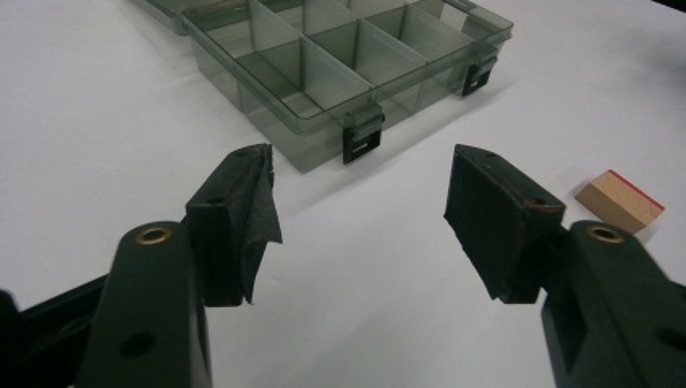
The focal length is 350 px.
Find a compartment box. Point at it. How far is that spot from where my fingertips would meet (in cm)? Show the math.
Where the fingertips would meet: at (358, 179), depth ≈ 10.8 cm
Compartment box: at (329, 68), depth ≈ 21.0 cm
Ahead = object depth - fingertip depth = 21.0 - 10.8 = 10.2 cm
Right of the fingertips ≈ -1.3 cm
Down from the fingertips ≈ -7.0 cm
Straight-line distance = √(ahead² + right² + down²) = √(10.2² + (-1.3)² + (-7.0)²) = 12.4 cm
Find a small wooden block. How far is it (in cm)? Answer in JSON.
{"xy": [614, 198], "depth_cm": 19.6}
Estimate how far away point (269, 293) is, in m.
0.16
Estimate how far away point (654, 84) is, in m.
0.31
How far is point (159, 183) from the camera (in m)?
0.19
